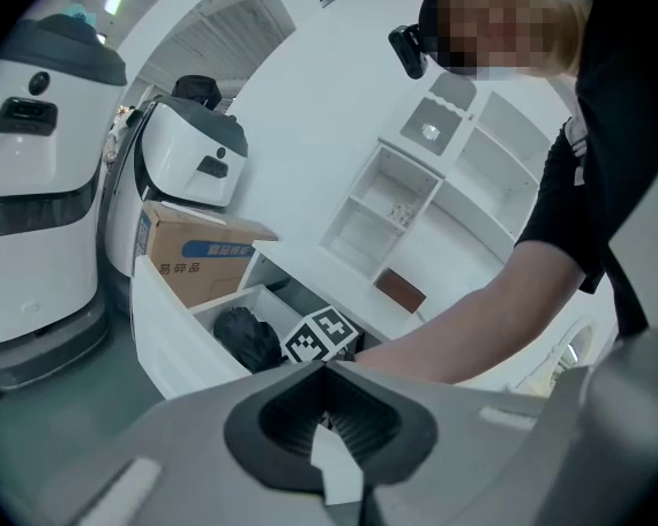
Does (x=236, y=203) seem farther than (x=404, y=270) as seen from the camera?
Yes

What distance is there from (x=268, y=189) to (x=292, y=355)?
1.024 m

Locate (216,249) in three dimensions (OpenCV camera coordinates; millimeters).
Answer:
(-412, -54, 571)

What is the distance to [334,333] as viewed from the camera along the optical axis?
22.9 centimetres

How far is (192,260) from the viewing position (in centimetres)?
49.5

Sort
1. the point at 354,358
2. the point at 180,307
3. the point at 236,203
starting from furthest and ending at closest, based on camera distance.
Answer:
the point at 236,203 > the point at 354,358 > the point at 180,307

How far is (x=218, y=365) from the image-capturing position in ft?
0.396

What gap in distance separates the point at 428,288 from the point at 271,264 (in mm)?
770

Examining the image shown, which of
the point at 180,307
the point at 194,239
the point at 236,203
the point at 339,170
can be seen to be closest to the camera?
the point at 180,307

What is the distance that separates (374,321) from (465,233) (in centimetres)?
77.7

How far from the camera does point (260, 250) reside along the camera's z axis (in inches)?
14.16

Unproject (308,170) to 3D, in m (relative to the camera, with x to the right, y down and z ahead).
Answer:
(-0.111, -0.530, 0.930)

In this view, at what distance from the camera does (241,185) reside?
1.048m

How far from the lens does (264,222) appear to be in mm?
1021

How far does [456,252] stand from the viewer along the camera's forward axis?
0.781m

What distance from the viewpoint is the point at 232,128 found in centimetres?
62.6

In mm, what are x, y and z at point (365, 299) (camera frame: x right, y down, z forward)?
(100, 99, 467)

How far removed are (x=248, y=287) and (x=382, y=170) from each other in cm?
80.5

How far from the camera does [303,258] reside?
459 mm

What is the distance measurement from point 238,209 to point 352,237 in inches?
30.59

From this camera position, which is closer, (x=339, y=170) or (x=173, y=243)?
(x=173, y=243)

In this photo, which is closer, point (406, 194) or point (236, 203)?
point (406, 194)

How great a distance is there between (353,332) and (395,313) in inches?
13.12
